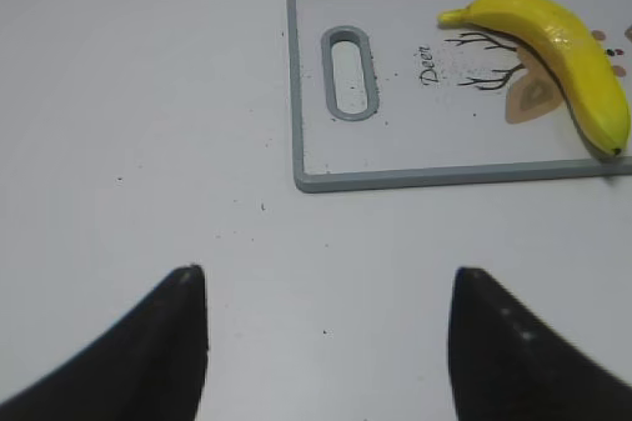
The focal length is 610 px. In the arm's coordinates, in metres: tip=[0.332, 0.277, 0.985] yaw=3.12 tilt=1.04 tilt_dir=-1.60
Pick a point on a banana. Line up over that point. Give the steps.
Banana: pixel (526, 15)
Spot straight below the gripper: below the picture
Offset right in the picture ≈ 0.159 m
Offset up in the picture ≈ 0.334 m
Picture right, in the arm's axes = (cos(yaw), sin(yaw)) = (cos(3.12), sin(3.12)) = (-1.000, 0.022)
Picture up, in the arm's axes = (-sin(yaw), cos(yaw)) = (-0.022, -1.000)
Move = offset right × picture right + offset up × picture up = 0.159 × (-1.000, 0.022) + 0.334 × (-0.022, -1.000) = (-0.166, -0.331) m
New position = tip + move = (0.332, 0.277) + (-0.166, -0.331) = (0.166, -0.054) m
Length of the move = √((-0.166)² + (-0.331)²) = 0.370 m
Lined up already (within 0.02 m)? 0.370 ≥ 0.02, so no
